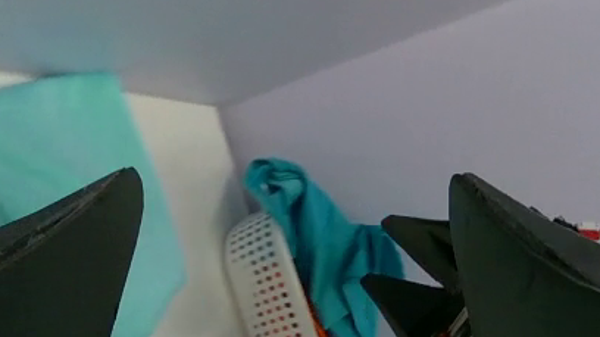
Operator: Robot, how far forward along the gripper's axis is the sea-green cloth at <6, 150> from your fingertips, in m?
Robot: Still 0.128 meters.
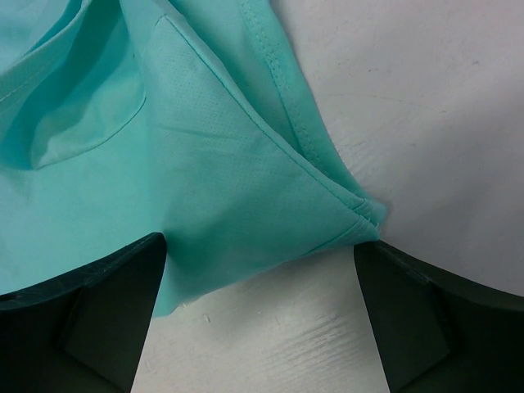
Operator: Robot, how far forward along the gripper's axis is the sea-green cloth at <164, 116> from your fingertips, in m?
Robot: Still 0.037 meters.
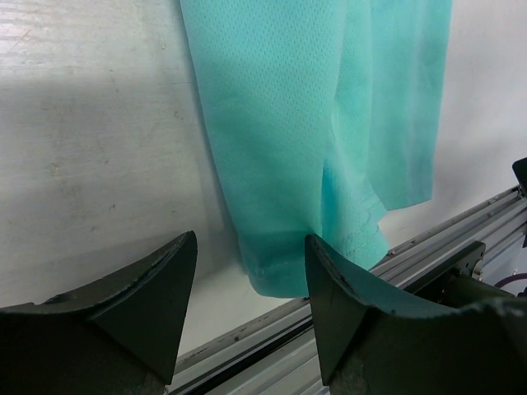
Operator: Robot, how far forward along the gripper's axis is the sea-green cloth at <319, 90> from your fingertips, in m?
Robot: Still 0.038 meters.
